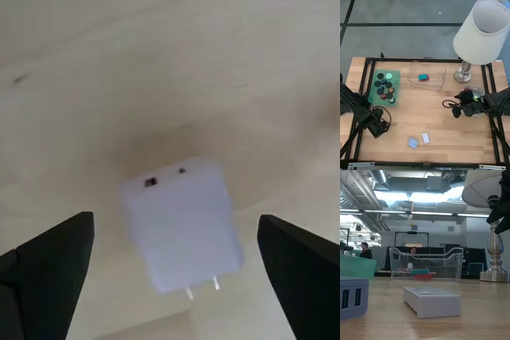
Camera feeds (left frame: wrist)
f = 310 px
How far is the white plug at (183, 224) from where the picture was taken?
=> Approx. 0.119 m.
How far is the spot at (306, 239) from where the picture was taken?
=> Approx. 0.086 m.
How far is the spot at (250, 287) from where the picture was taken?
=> Approx. 0.166 m.
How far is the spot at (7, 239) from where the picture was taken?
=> Approx. 0.138 m.
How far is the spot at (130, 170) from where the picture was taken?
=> Approx. 0.137 m.
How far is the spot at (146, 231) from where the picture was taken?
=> Approx. 0.118 m.
